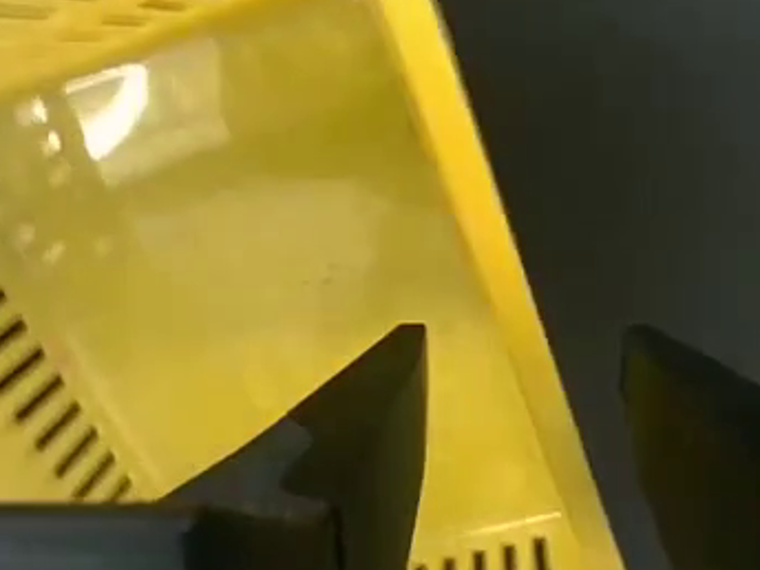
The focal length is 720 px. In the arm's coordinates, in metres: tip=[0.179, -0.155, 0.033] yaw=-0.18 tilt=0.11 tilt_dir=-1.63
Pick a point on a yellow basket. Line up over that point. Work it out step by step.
Yellow basket: pixel (124, 182)
Where the gripper would land: (508, 230)
Error right in the image: about -0.078 m
Error up in the image: about 0.011 m
Image right, in the arm's axes = (cos(yaw), sin(yaw)) = (cos(-0.18), sin(-0.18)) = (0.984, -0.179)
Image up, in the arm's axes = (-sin(yaw), cos(yaw)) = (0.179, 0.984)
Move = error right * image right + error up * image up = -0.078 * (0.984, -0.179) + 0.011 * (0.179, 0.984) = (-0.075, 0.025) m
Target = tip + move = (0.179, -0.155) + (-0.075, 0.025) = (0.104, -0.130) m
Distance to move = sqrt((-0.075)^2 + 0.025^2) = 0.079 m
Lined up before the move (within 0.02 m)? 0.079 >= 0.02, so no
